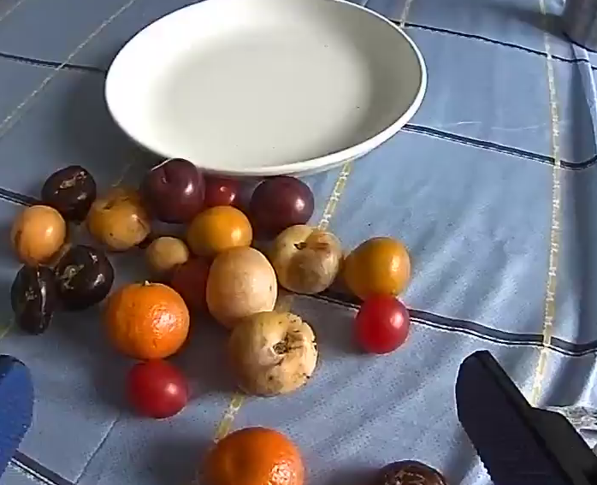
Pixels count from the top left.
| point (x=442, y=49) distance to camera | 47.6 centimeters |
| spatial distance point (x=518, y=300) to point (x=217, y=275) | 18.4 centimeters |
| depth to point (x=589, y=100) | 41.3 centimeters |
| lens-to-point (x=93, y=432) distance | 26.1 centimeters |
| point (x=178, y=462) to point (x=505, y=105) dist | 37.5 centimeters |
| camera-to-point (x=217, y=275) distance | 28.1 centimeters |
| point (x=505, y=105) z-depth | 42.2 centimeters |
